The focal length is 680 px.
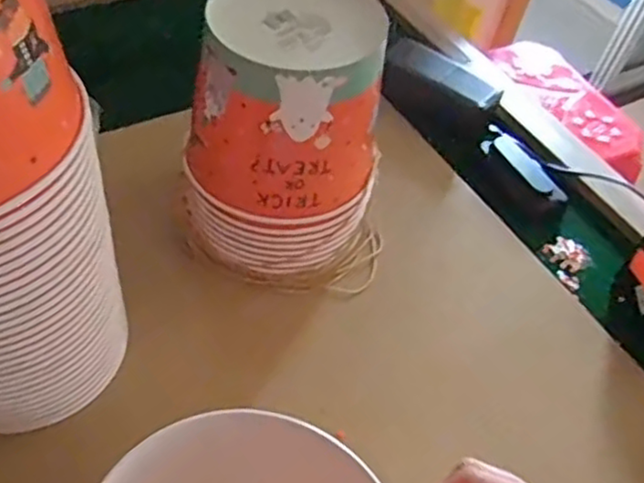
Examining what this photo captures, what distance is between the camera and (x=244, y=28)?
47.3 cm

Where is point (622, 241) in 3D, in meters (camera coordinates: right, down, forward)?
(0.274, 0.000, 0.662)

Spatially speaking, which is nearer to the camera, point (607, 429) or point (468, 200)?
point (607, 429)

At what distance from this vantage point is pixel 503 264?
0.654 meters

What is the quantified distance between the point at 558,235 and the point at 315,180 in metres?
0.280

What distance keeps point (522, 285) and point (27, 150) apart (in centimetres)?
46.7

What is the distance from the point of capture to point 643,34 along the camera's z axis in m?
2.213

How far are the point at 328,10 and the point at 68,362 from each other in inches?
12.16

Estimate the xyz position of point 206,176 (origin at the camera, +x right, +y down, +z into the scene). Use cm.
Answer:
(-9.3, -5.2, 53.3)

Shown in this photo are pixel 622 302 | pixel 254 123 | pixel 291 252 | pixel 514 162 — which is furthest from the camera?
pixel 514 162

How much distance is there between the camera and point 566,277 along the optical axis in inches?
25.52

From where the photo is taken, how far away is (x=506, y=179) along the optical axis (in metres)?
0.699

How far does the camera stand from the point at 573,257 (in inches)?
25.84

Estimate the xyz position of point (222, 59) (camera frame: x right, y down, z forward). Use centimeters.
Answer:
(-6.9, -12.3, 45.5)

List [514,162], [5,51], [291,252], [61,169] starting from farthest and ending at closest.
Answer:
[514,162] → [291,252] → [61,169] → [5,51]

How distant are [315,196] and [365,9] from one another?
140 mm

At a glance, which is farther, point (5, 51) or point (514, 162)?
point (514, 162)

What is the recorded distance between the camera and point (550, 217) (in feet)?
2.221

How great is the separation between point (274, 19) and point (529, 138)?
14.26 inches

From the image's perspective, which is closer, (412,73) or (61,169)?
(61,169)

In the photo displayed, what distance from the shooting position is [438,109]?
28.75 inches

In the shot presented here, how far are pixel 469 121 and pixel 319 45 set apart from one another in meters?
0.295

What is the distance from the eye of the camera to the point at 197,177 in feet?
1.774
